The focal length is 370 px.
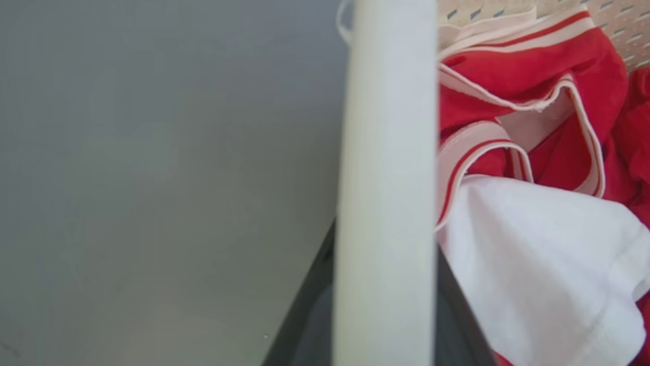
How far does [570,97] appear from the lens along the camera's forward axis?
148 millimetres

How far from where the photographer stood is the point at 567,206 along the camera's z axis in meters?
0.12

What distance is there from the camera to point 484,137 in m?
0.15

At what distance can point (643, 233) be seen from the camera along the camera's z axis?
4.94 inches

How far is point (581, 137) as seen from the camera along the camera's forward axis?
0.15 meters

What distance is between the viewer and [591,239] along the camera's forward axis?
0.12 meters

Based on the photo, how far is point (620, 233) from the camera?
0.13 m

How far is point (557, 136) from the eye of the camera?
158 millimetres

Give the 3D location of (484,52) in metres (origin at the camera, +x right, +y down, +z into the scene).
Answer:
(0.067, -0.055, 0.146)

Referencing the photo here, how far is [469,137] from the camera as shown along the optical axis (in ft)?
0.49

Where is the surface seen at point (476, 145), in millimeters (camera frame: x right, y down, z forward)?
(61, -15, 142)
